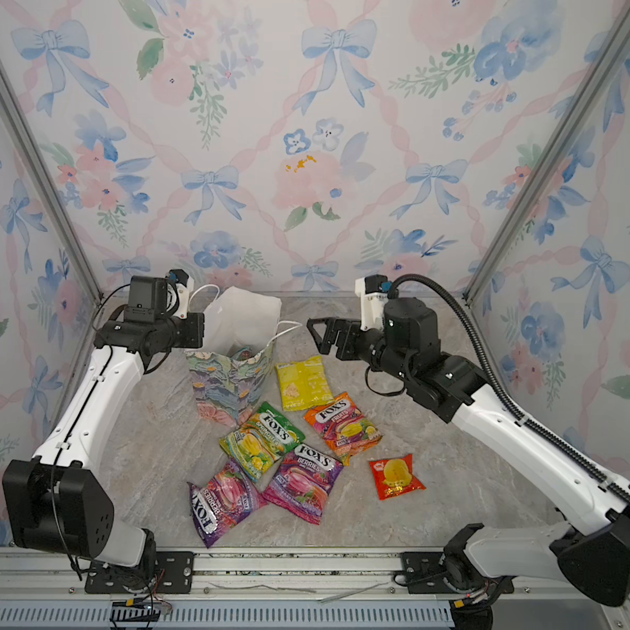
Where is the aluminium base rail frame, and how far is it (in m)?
(228, 590), 0.741 m
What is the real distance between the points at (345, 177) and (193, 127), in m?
0.381
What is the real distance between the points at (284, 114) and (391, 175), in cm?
30.4
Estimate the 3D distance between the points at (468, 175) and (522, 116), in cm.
15.0
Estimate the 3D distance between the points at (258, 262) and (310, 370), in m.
0.378
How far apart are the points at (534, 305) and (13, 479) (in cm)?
114.0
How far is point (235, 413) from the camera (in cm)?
90.1
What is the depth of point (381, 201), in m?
1.027
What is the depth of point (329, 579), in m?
0.758
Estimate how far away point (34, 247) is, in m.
0.922
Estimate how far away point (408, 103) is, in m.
0.848
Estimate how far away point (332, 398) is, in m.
0.985
